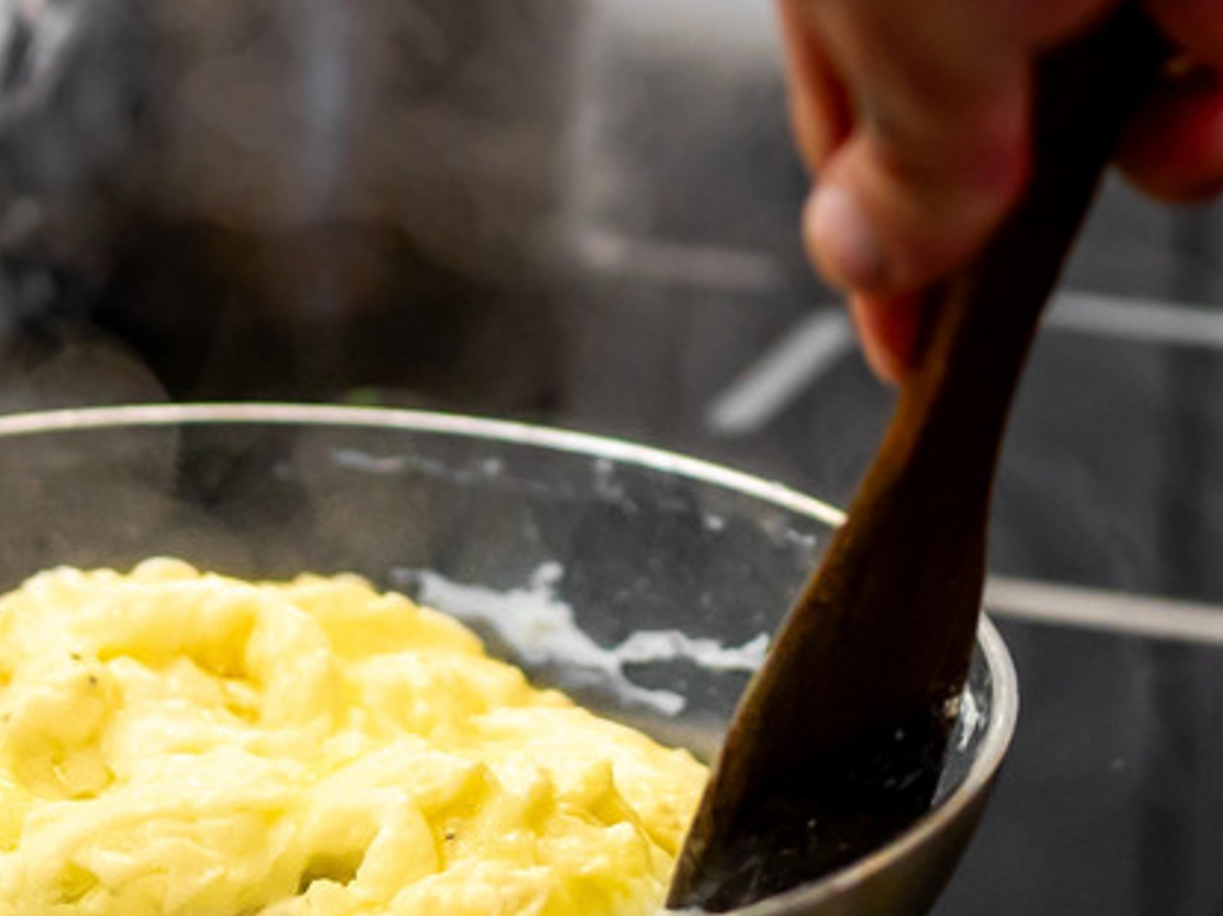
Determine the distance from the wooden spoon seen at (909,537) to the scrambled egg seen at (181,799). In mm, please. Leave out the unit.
121
